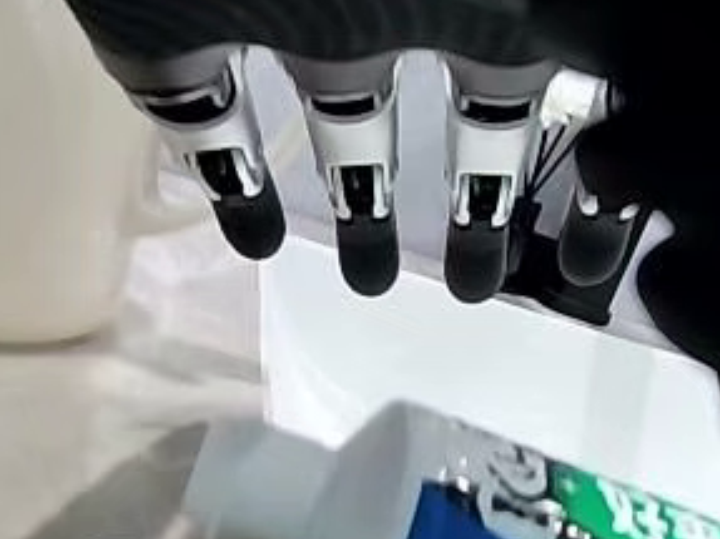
I'm trying to figure out if the spot at pixel <149, 414> or the spot at pixel <259, 18> is closer to the camera. Which?
The spot at pixel <259, 18>.
Estimate the distance between the camera and the spot at pixel <452, 507>. (in millimeters) Roughly is fine.
113 millimeters.
distance from camera to the spot at pixel <365, 520>? (in millimeters) Roughly is fine.
117 millimeters.
Tell me how far it is between the spot at pixel <149, 414> and the spot at pixel <327, 119>. (in millimeters) Roughly is fine.
99 millimeters.
Please determine how far apart the spot at pixel <259, 18> and the spot at pixel <452, 507> are. (in millimeters) Roughly is fine.
71 millimeters.
Please tell me the depth of the spot at pixel <505, 359> as seen from the camera. (in millimeters) Roughly is fine.
466 millimeters.
